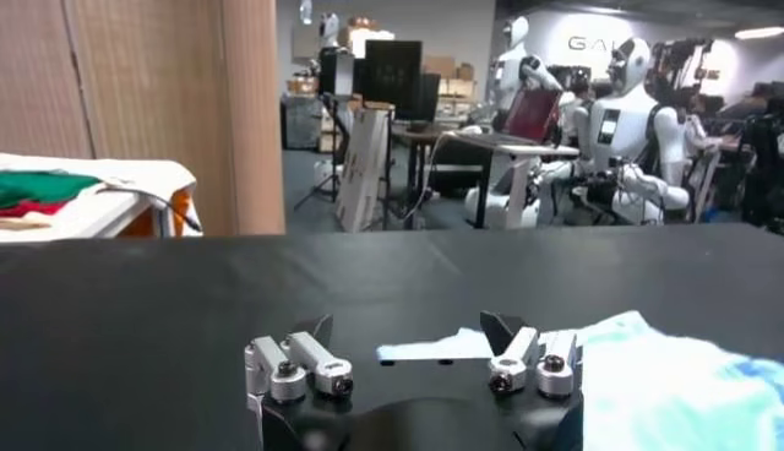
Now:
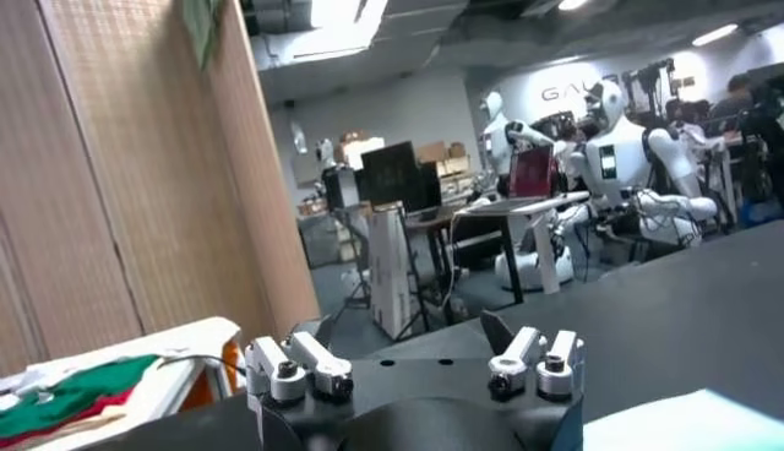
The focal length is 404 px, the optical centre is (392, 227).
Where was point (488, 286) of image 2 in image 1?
[453, 214]
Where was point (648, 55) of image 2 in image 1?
[689, 31]
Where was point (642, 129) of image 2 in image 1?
[654, 103]
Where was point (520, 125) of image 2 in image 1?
[537, 62]
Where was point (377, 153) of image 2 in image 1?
[383, 47]
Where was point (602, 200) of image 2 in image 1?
[588, 163]
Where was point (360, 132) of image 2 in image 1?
[372, 21]
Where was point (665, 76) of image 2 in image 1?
[698, 56]
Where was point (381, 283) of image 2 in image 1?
[352, 181]
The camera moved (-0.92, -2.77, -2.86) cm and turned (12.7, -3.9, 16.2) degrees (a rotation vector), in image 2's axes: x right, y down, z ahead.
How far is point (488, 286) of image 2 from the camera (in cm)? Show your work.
Match in image 1: (453, 214)
Lens distortion: small
Without the rotation = (453, 214) rotated by (-12.7, 3.9, -16.2) degrees = (489, 283)
Disparity in y = 283 - 286 = -3 px, too small to triangulate
Depth ≈ 339.2 cm
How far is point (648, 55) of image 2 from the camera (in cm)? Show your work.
Match in image 1: (689, 31)
Lens distortion: small
Without the rotation = (689, 31) rotated by (-12.7, 3.9, -16.2) degrees = (649, 53)
Disparity in y = 53 - 55 = -2 px, too small to triangulate
Depth ≈ 627.4 cm
